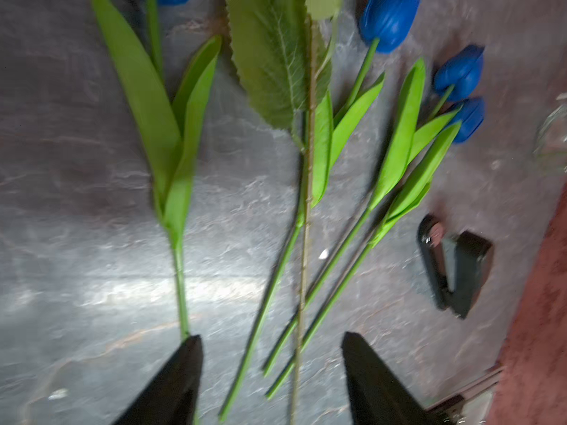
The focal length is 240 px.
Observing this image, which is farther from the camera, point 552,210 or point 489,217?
point 552,210

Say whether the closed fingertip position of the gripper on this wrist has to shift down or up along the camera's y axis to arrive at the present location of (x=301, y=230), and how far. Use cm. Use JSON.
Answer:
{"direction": "up", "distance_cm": 3.7}

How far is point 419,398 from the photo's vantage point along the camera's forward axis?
1.288ft

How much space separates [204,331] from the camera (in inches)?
6.59

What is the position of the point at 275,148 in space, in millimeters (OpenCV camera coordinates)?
(-6, -41, 163)

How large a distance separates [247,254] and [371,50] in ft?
0.52

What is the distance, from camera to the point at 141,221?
0.430ft

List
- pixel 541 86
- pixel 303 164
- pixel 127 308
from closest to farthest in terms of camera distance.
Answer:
pixel 127 308, pixel 303 164, pixel 541 86

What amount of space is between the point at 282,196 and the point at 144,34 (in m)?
0.12

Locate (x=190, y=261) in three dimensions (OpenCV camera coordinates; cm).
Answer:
(-6.0, 3.0, 15.1)

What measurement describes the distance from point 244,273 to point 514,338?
74.3cm

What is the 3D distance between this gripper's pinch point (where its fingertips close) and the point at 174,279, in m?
0.08

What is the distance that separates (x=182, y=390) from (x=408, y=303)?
301mm

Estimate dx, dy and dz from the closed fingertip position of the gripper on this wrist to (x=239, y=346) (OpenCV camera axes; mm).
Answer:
(-31, 49, 90)

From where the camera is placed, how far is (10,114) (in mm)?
96

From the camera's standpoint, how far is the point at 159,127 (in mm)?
112

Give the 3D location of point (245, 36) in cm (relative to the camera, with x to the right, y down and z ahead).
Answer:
(-2.0, -8.4, 11.9)

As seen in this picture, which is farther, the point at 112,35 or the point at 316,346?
the point at 316,346

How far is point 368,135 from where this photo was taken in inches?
8.05

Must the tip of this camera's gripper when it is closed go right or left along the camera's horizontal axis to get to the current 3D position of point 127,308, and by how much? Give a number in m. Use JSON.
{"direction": "left", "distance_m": 0.088}

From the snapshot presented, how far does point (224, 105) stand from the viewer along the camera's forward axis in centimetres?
14.0

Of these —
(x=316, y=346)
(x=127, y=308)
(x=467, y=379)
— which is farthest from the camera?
(x=467, y=379)

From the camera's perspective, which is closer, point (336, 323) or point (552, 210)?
point (336, 323)

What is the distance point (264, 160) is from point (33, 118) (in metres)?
0.12

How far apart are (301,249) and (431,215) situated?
17.5 centimetres

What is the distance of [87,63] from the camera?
0.10 m

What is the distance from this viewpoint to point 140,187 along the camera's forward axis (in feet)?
0.42
